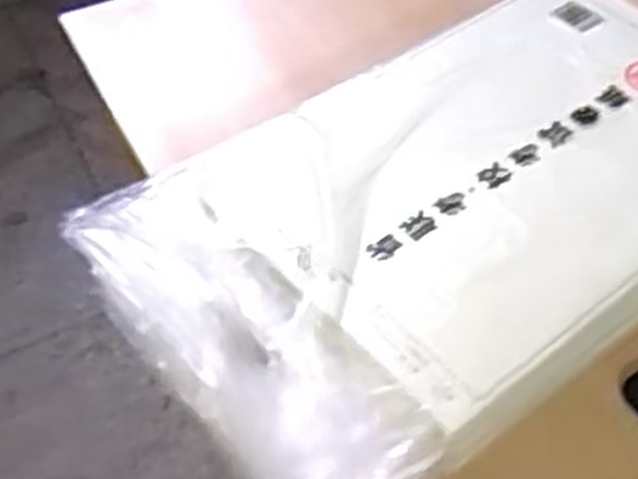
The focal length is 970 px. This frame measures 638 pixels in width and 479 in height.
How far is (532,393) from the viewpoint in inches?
22.46

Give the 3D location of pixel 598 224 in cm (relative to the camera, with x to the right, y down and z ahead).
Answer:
(18.1, -1.0, 61.2)

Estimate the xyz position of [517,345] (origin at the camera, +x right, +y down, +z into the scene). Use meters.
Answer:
(0.116, 0.062, 0.556)

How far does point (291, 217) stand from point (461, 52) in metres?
0.212

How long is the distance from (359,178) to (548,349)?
0.181 metres

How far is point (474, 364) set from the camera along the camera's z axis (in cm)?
55.2

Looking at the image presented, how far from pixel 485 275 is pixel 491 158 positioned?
104 millimetres

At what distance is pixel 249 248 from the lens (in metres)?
0.625

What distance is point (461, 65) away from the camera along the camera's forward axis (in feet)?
2.421

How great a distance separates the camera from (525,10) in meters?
0.774

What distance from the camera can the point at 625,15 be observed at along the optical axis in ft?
2.513

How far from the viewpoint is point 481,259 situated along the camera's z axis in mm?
608

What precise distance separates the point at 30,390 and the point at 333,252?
4.130ft

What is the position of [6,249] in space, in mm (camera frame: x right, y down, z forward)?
(-597, 20, 1988)

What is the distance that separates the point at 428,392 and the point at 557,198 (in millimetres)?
174

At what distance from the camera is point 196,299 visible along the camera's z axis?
58.2 cm

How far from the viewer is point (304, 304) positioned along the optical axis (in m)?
0.596
